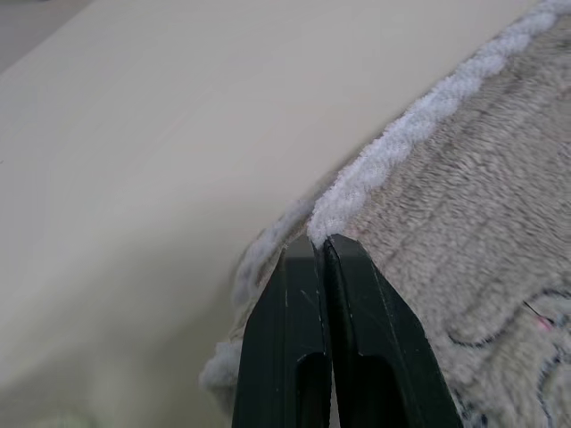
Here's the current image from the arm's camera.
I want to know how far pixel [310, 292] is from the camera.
Estimated at 0.070 m.
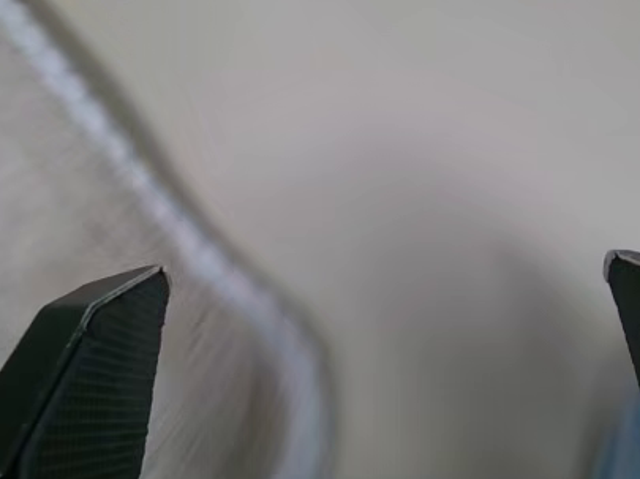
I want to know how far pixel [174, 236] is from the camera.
Estimated at 0.161 m.
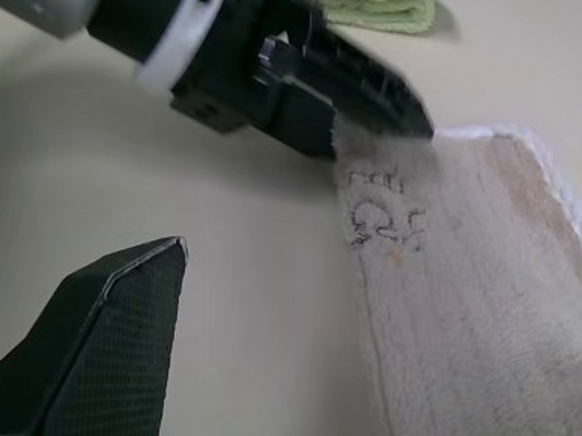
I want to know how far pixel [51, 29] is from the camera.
Estimated at 0.196 m.
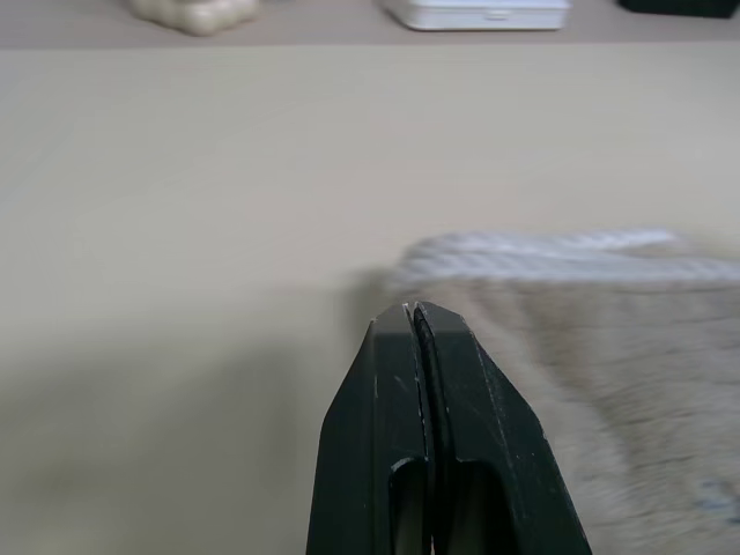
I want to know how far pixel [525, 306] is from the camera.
Estimated at 0.131 m.
